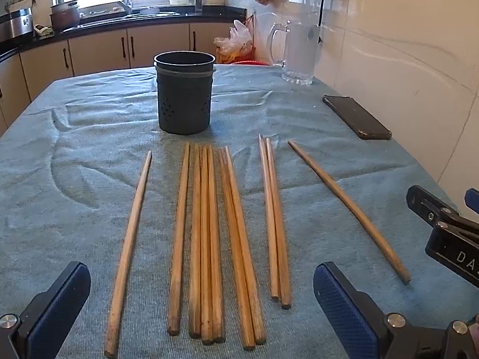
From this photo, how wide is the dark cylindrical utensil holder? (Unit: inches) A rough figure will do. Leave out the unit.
3

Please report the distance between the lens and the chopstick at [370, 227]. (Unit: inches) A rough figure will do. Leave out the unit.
9

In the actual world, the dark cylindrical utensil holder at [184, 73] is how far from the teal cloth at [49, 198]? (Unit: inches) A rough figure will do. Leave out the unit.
8

